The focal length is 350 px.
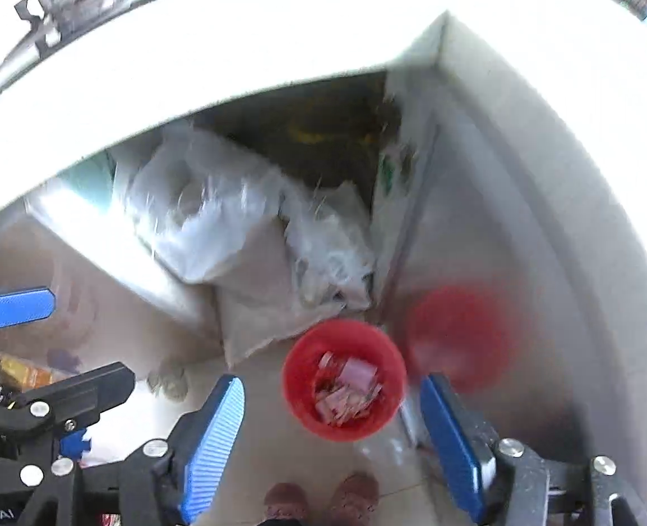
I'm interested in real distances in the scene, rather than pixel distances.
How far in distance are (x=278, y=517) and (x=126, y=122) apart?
771 millimetres

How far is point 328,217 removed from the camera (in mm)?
530

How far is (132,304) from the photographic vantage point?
0.414 meters

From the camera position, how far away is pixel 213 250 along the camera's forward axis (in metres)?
0.446

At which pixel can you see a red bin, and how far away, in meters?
(346, 379), 0.680 meters

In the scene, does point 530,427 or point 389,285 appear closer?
point 530,427

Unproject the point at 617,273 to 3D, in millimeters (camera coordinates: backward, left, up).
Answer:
(-84, -101, -1)

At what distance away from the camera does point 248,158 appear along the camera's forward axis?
0.402m

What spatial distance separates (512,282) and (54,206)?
0.375 meters

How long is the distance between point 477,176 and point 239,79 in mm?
146

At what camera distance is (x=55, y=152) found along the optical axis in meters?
0.154

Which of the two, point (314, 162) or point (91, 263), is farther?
point (314, 162)

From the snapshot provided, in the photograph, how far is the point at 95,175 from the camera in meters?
0.312

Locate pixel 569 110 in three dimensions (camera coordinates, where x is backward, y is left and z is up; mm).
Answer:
(-89, -88, 58)

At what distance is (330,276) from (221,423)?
55.3 cm

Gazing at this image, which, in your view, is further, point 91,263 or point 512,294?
point 91,263

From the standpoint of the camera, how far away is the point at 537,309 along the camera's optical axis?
0.494 feet

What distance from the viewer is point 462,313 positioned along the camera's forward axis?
271mm
